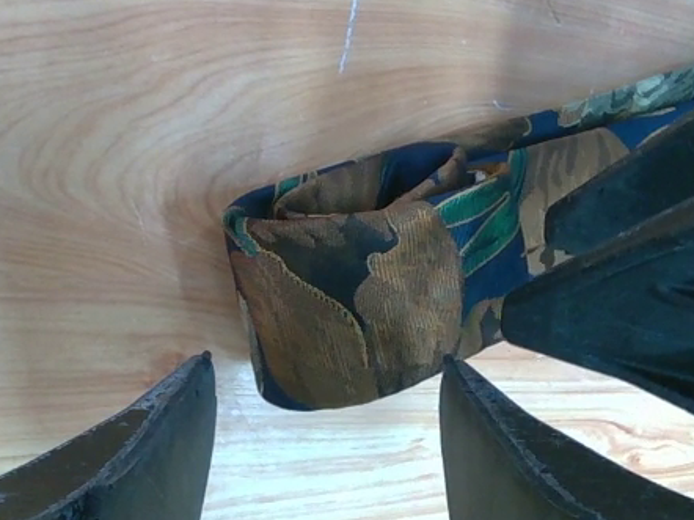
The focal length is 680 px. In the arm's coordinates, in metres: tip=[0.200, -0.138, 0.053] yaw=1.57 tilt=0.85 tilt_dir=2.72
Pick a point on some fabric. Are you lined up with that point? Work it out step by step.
Fabric: at (388, 244)
Going straight down, the gripper lands at: (317, 367)
Offset right in the image ≈ 0.013 m
Offset up in the image ≈ 0.028 m
Image right, in the arm's axes = (cos(yaw), sin(yaw)) = (cos(1.57), sin(1.57)) = (0.001, 1.000)
Image up, in the arm's axes = (-sin(yaw), cos(yaw)) = (-1.000, 0.001)
Move = offset right · image right + offset up · image up = 0.013 · (0.001, 1.000) + 0.028 · (-1.000, 0.001) = (-0.028, 0.013) m
New position = tip + move = (0.200, -0.138) + (-0.028, 0.013) = (0.172, -0.125) m
Length of the move = √((-0.028)² + 0.013²) = 0.031 m
Lined up (within 0.02 m)? 0.031 ≥ 0.02, so no
